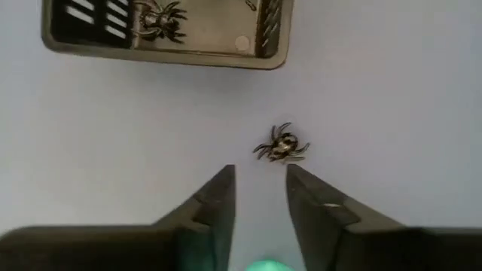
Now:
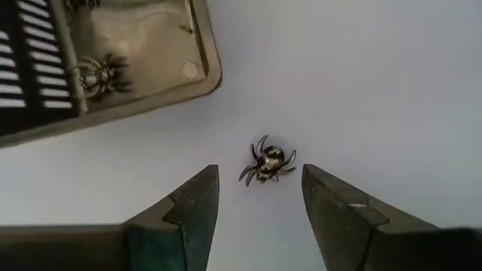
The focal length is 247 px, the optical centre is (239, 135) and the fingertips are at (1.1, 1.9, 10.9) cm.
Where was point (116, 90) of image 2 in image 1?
[168, 37]
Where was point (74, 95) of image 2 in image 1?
[131, 29]
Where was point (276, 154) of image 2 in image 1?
[290, 141]
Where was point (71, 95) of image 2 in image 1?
[128, 27]
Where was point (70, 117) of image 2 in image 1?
[122, 46]
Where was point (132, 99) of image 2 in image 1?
[181, 50]
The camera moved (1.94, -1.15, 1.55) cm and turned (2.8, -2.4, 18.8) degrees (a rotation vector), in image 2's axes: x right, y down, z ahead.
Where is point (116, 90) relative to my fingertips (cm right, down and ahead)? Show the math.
Match in image 1: (168, 37)
Lens distortion: small
With the camera's turn undone = (168, 37) rotated by (-2.8, 2.4, -18.8) degrees = (155, 77)
Disparity in x = 155 - 116 = 39 px
Pixels from centre = 155 - 239 = -84 px
Depth = (focal length × move right - pixels from centre × move ahead) / disparity = (247 × 1.94 - (-84) × 1.55) / 39 = (479.18 - (-130.2)) / 39 = 609.38 / 39 = 15.6 cm
Right of the camera = (x - centre x) × depth / focal length = (116 - 239) × 15.6 / 247 = -7.8 cm
Down from the camera = (y - centre y) × depth / focal length = (90 - 135) × 15.6 / 247 = -2.8 cm
Offset = (right, down, depth) - fingertips = (-7.8, -2.8, 15.6) - (1.1, 1.9, 10.9) = (-8.9, -4.7, 4.7) cm
Between the fingers? no
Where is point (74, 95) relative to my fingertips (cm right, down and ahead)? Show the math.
Match in image 1: (131, 29)
Lens distortion: small
With the camera's turn undone = (131, 29) rotated by (-2.8, 2.4, -18.8) degrees = (119, 82)
Disparity in x = 119 - 74 = 45 px
Pixels from centre = 119 - 239 = -120 px
Depth = (focal length × move right - pixels from centre × move ahead) / disparity = (247 × 1.94 - (-120) × 1.55) / 45 = (479.18 - (-186)) / 45 = 665.18 / 45 = 14.8 cm
Right of the camera = (x - centre x) × depth / focal length = (74 - 239) × 14.8 / 247 = -9.9 cm
Down from the camera = (y - centre y) × depth / focal length = (95 - 135) × 14.8 / 247 = -2.4 cm
Offset = (right, down, depth) - fingertips = (-9.9, -2.4, 14.8) - (1.1, 1.9, 10.9) = (-11.0, -4.3, 3.9) cm
Between the fingers? no
